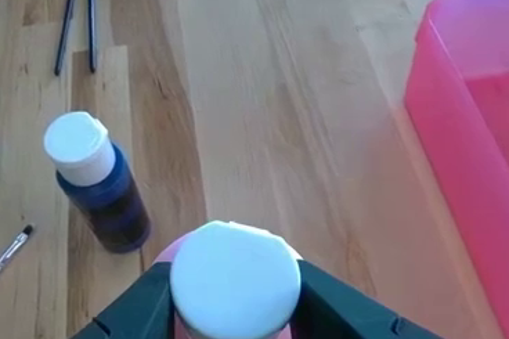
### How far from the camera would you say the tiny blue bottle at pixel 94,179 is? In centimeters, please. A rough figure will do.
It's 20 cm away.

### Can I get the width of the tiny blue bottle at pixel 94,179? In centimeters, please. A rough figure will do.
3 cm or so.

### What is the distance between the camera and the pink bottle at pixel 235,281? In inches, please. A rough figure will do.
That's 4 in.

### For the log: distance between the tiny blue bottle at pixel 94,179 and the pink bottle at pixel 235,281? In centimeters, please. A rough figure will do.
About 13 cm.

